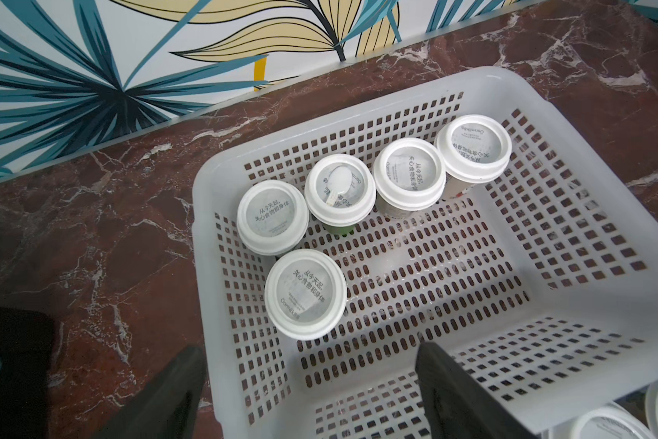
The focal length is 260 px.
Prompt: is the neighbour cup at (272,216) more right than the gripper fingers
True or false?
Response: false

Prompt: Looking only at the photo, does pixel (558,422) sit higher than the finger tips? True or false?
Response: false

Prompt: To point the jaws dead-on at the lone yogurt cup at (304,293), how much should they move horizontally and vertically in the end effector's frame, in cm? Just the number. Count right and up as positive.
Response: (-0.5, -7.8)

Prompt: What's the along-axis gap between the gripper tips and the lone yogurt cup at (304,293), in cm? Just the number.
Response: 10.9

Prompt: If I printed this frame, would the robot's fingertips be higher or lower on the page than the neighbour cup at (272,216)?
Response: lower

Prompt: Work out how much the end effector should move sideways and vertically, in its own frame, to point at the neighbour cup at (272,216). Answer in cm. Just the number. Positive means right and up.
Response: (-3.6, -3.3)

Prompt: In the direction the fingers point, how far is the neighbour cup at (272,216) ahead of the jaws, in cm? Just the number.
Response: 15.9

